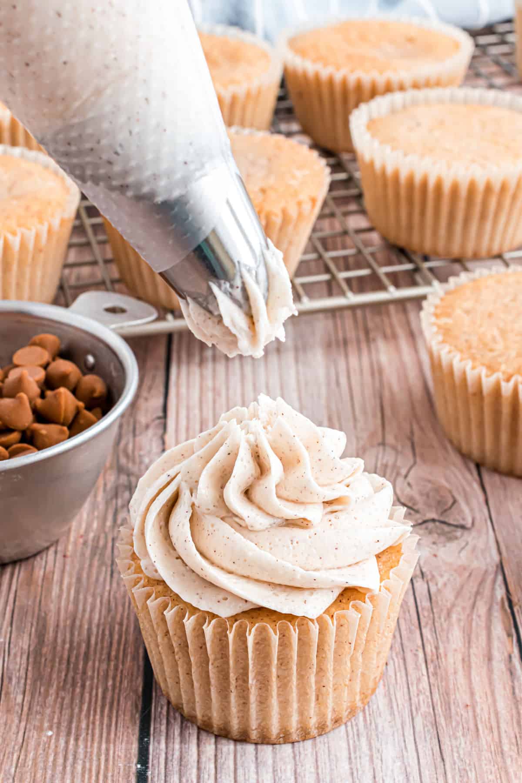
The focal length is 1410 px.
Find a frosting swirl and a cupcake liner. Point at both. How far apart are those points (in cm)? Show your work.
Frosting swirl: pixel (264, 514), depth ≈ 32.3 cm
Cupcake liner: pixel (268, 659), depth ≈ 31.8 cm
Offset across the image ≈ 3.2 cm
Depth offset = 32.3 - 31.8 = 0.5 cm
Total distance = √(offset across the image² + depth offset²) = √(3.2² + 0.5²) = 3.2 cm
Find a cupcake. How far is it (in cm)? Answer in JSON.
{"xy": [266, 575], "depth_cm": 31.6}
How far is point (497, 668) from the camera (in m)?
0.354
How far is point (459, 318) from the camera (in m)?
0.436
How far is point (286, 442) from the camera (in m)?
0.330
